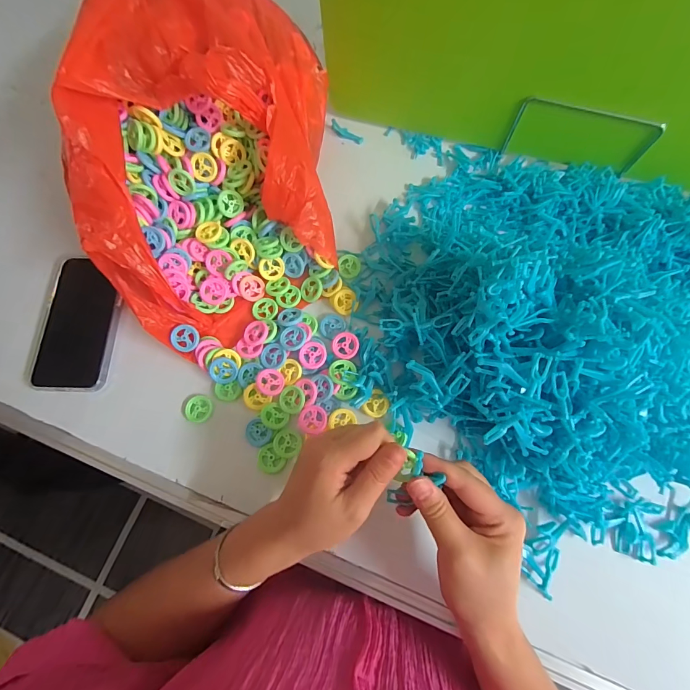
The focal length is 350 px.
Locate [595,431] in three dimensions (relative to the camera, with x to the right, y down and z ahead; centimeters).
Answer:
(20.8, 7.2, 28.9)

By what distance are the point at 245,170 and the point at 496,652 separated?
48.3 centimetres

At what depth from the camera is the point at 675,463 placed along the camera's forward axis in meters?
0.310

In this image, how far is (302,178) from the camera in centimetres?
35.7

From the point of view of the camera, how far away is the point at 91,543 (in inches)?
32.11

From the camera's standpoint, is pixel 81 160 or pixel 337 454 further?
pixel 81 160

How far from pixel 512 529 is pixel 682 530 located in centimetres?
21.9

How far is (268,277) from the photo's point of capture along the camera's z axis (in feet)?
1.346

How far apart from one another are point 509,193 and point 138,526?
1.002m

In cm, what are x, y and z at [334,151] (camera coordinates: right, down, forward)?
(-1.5, -26.5, 47.7)

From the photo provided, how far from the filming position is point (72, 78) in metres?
0.304

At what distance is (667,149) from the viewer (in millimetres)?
494

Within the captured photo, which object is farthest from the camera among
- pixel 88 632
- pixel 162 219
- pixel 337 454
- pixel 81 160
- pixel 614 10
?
pixel 614 10

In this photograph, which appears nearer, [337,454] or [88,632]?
[337,454]

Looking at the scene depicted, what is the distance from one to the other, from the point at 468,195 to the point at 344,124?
19.9 cm

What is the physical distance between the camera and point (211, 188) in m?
0.396

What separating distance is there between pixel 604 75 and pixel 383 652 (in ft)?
2.409

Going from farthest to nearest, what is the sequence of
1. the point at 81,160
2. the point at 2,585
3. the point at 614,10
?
the point at 2,585 > the point at 614,10 > the point at 81,160

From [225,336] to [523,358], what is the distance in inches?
12.29

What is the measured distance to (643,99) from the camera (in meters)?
0.478

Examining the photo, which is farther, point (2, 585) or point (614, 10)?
point (2, 585)

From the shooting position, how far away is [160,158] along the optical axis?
1.235ft

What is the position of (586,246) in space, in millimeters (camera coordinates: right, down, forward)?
(279, -114, 403)
